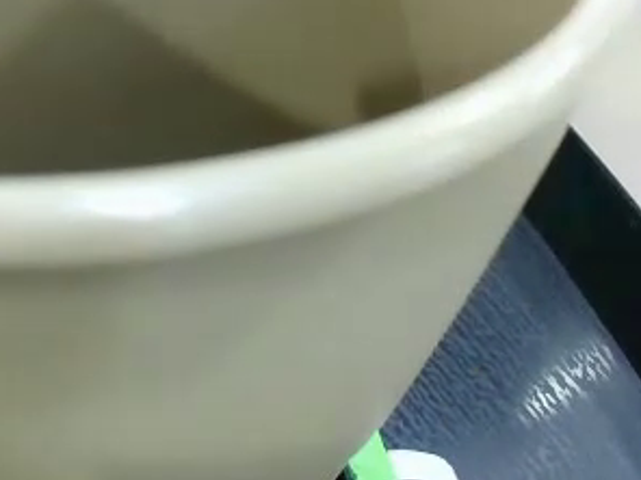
Comparing the tan cup located at column 92, row 139 with pixel column 618, row 83, the object at greater depth is pixel column 618, row 83.
Between pixel column 31, row 450 and pixel column 445, row 375, the one that lies farther from the camera is pixel column 445, row 375.
The depth of pixel column 445, row 372 is 22.4 centimetres.
From the lens, pixel column 146, row 52 is about 12.4 centimetres away.
Measured in 3D, the distance from pixel column 230, row 437 to the tan cup located at column 92, row 139 is 7.9 centimetres.
